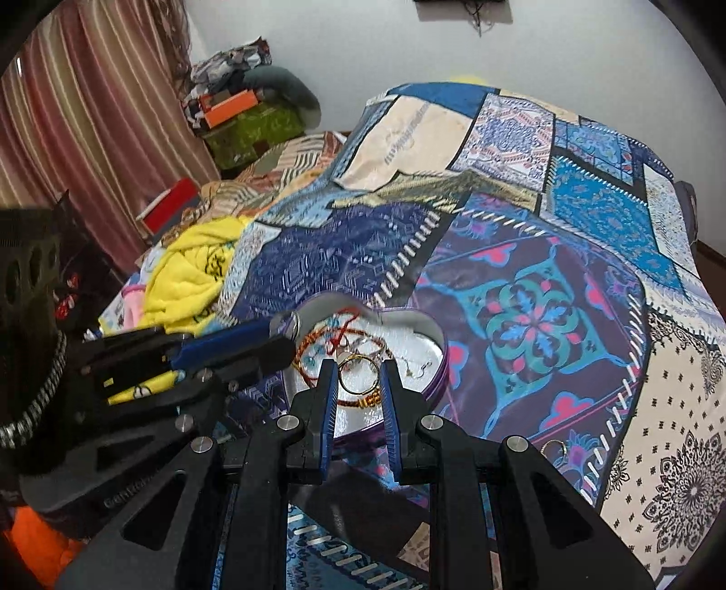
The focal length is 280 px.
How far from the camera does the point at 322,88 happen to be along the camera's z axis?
1.241 meters

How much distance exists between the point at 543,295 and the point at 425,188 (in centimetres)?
21.2

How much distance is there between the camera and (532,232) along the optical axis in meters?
0.199

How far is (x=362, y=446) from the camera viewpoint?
0.141 meters

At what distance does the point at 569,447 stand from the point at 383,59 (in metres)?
1.518

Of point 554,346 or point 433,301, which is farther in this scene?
point 433,301

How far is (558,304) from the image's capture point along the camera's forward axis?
0.513ft

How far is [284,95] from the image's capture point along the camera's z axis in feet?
3.940

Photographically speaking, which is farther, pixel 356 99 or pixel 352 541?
pixel 356 99

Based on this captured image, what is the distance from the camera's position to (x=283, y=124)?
1340mm

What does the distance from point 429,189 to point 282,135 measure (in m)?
1.407

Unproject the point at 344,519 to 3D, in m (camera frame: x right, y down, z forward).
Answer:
(-0.005, 0.119, 0.118)

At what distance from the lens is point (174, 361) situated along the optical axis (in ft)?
0.374

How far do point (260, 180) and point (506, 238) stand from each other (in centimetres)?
89.4

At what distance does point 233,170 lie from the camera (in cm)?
146.6

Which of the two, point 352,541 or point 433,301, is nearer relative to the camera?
point 352,541

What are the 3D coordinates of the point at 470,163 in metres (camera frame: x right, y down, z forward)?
(0.200, -0.233, 0.409)

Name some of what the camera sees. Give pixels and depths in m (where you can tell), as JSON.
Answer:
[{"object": "gold ring", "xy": [359, 375]}, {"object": "patchwork bedspread", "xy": [522, 236], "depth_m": 0.198}, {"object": "heart-shaped tin", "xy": [422, 327], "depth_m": 0.158}]
